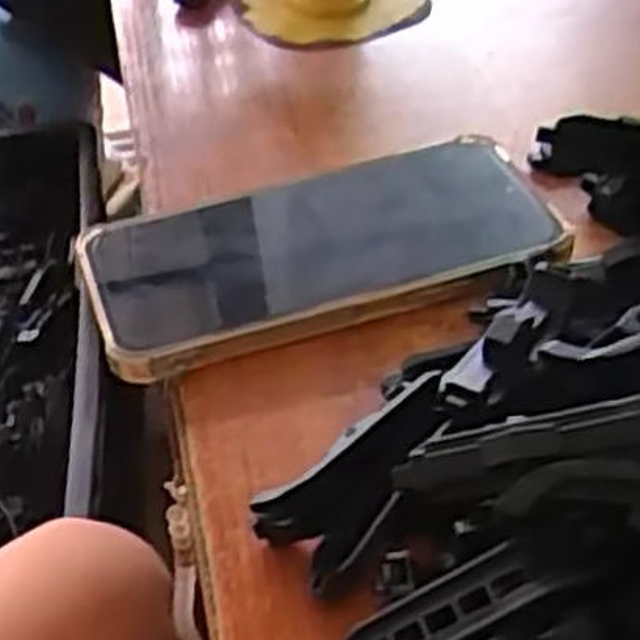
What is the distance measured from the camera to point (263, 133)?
495 mm

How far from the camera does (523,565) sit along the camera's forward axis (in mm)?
285

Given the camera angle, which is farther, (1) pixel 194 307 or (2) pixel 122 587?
(2) pixel 122 587

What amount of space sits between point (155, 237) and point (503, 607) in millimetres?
204

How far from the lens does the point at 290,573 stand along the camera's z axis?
0.32 metres

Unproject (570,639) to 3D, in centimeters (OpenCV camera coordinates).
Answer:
(5.8, 7.5, 26.8)

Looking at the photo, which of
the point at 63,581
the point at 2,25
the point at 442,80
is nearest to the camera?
the point at 63,581

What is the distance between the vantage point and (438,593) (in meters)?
0.29

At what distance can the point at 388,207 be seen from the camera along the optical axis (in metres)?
0.44

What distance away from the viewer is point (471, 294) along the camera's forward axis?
0.40m

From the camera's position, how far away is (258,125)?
50.0 centimetres

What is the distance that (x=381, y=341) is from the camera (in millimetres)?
397

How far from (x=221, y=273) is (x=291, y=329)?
0.124 feet

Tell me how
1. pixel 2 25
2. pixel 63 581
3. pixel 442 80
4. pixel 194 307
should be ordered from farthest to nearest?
pixel 2 25, pixel 442 80, pixel 63 581, pixel 194 307

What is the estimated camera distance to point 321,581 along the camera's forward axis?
0.31 metres

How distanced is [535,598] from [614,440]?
4.4 cm

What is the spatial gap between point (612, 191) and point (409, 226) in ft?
0.24

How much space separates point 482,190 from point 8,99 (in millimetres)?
850

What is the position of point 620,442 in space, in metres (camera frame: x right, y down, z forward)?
(0.075, 0.031, 0.289)

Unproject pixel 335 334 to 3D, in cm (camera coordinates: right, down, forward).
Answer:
(0.5, 0.5, 39.6)

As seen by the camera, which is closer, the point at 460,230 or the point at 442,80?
the point at 460,230

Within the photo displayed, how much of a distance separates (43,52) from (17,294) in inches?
11.81

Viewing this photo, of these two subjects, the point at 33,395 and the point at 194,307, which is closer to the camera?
the point at 194,307
